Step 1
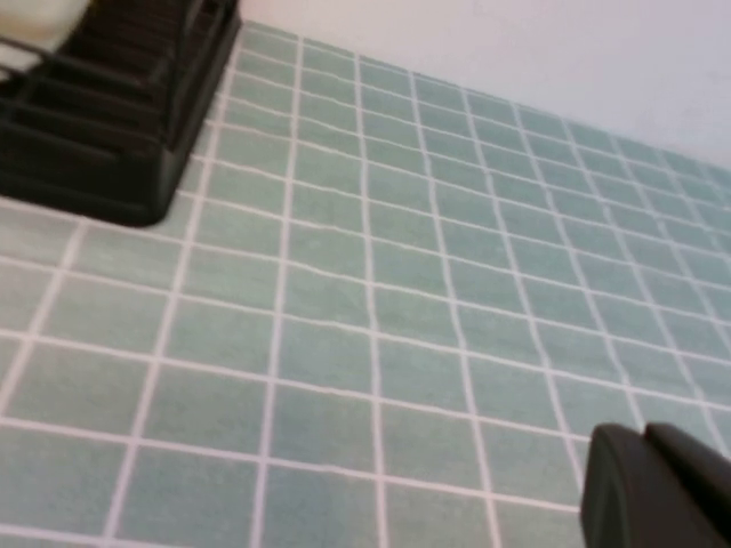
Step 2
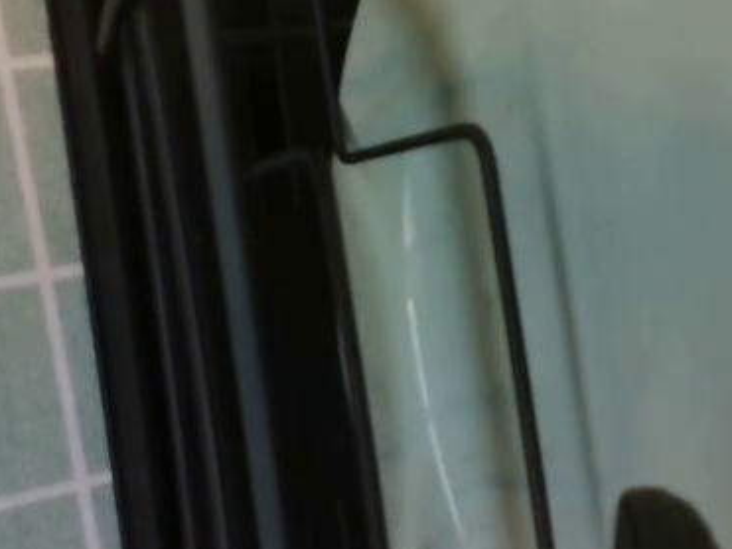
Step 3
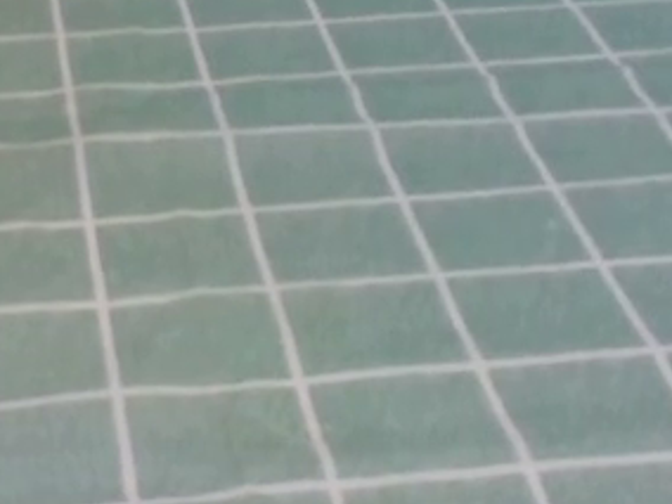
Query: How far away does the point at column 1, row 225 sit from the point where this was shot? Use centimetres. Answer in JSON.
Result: {"estimate_cm": 39}
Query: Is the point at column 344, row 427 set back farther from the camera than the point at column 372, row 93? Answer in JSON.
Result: {"estimate": false}
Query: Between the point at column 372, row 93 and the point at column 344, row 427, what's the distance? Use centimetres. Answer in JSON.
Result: {"estimate_cm": 15}
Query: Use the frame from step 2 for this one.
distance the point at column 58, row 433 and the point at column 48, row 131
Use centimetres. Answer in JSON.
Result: {"estimate_cm": 7}
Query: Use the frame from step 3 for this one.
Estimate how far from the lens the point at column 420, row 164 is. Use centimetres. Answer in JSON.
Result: {"estimate_cm": 43}
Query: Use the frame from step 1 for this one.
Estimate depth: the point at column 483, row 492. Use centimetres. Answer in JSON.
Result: {"estimate_cm": 28}
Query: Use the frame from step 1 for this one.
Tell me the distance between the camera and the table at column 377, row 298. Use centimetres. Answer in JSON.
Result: {"estimate_cm": 34}
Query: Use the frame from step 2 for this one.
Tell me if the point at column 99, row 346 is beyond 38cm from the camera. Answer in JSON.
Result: {"estimate": false}
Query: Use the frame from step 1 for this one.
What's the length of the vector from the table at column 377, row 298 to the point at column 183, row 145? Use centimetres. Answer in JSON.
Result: {"estimate_cm": 12}
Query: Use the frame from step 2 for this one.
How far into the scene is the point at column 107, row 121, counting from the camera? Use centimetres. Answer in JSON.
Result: {"estimate_cm": 26}
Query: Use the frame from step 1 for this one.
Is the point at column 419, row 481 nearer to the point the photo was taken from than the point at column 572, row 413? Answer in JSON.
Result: {"estimate": true}
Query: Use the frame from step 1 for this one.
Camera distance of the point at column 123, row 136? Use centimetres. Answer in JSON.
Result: {"estimate_cm": 31}
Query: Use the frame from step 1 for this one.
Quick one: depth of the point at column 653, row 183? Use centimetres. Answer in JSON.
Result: {"estimate_cm": 55}
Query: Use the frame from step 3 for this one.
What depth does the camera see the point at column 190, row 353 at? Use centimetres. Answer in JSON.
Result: {"estimate_cm": 35}
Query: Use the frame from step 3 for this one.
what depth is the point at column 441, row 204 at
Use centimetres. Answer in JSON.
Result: {"estimate_cm": 42}
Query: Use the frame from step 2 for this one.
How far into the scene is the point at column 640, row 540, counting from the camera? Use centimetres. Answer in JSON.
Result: {"estimate_cm": 10}
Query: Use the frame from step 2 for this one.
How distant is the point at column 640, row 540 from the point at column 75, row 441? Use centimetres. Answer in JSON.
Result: {"estimate_cm": 20}
